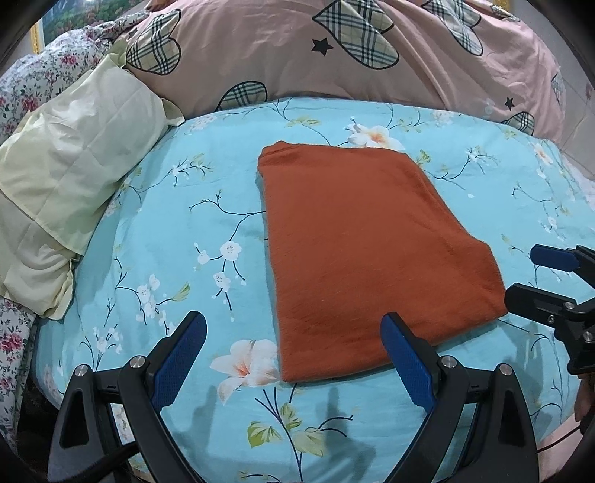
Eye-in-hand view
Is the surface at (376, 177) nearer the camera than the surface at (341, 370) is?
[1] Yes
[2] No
[2]
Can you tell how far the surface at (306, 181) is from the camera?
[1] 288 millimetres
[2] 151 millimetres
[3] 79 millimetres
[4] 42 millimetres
[1]
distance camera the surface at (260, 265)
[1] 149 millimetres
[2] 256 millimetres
[2]
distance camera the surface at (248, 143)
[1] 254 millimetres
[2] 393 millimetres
[2]
